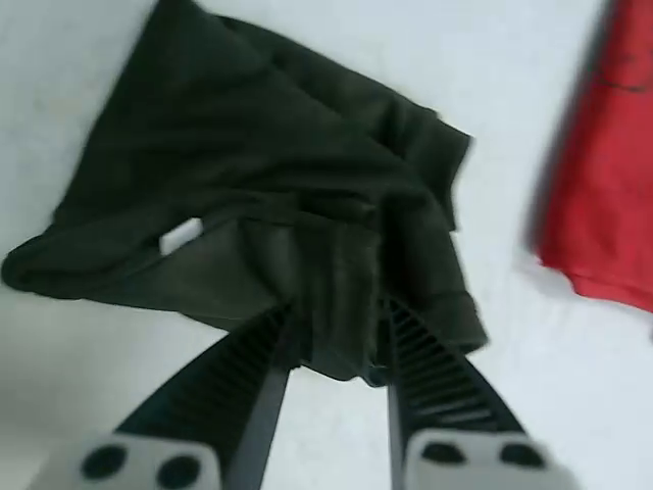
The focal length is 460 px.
Question: If I'm looking through this camera, how far away is the spot at pixel (422, 91)?
Options: 21.4 centimetres | 40.3 centimetres
Answer: 21.4 centimetres

Question: What distance is there between the spot at pixel (422, 91) and the spot at pixel (520, 176)?
Options: 10.1 centimetres | 16.4 centimetres | 6.2 centimetres | 26.8 centimetres
Answer: 6.2 centimetres

Question: From this vantage point, how far off is the spot at pixel (210, 64)?
Options: 20.3 centimetres | 9.8 centimetres | 2.3 centimetres | 4.7 centimetres
Answer: 20.3 centimetres

